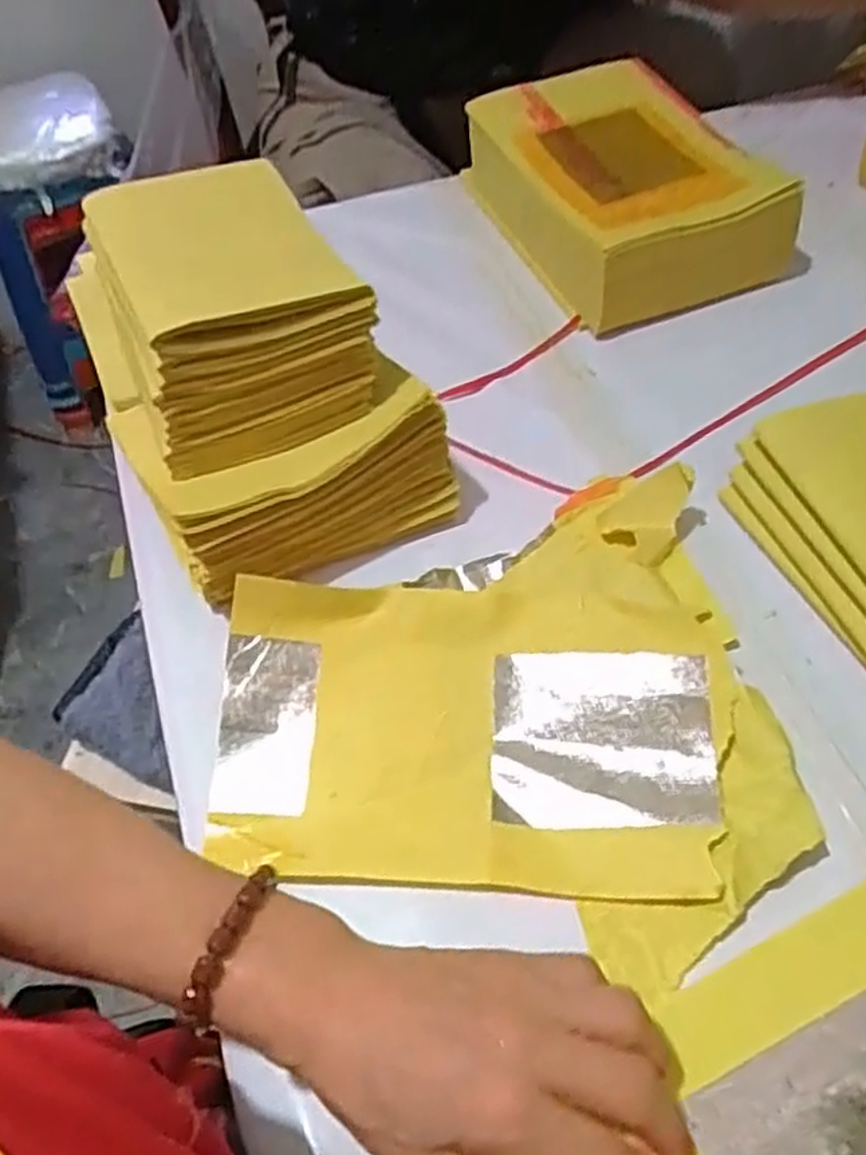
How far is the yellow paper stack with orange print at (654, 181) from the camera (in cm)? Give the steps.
Edge pixels: (469, 190), (804, 190)
True span ≈ 26.2 cm
Apparent span = 804 − 469 = 335 px
Focal length ≈ 910 px
Depth = focal length × true span ÷ apparent span = 910 × 26.2 ÷ 335 = 71.2 cm
